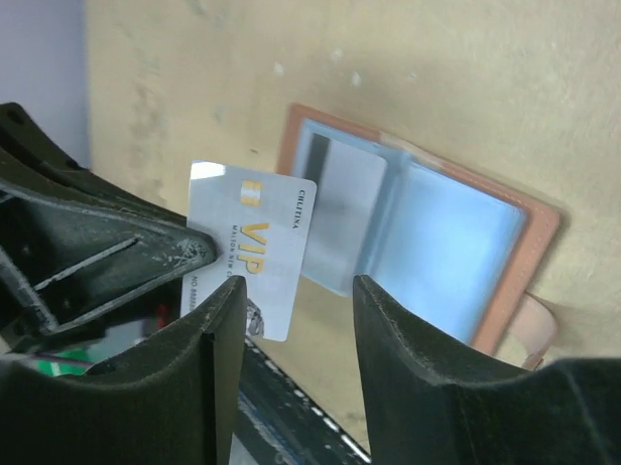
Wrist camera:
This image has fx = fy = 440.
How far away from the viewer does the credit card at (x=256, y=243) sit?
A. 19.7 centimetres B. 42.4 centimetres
A
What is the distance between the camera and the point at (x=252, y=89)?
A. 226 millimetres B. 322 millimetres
B
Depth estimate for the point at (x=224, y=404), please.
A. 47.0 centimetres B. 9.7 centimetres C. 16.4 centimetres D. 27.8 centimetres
B
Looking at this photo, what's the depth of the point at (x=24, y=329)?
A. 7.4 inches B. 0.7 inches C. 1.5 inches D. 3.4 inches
A
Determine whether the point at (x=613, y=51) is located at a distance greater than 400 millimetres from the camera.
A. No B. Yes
A
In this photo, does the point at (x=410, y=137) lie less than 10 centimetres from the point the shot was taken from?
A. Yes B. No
B
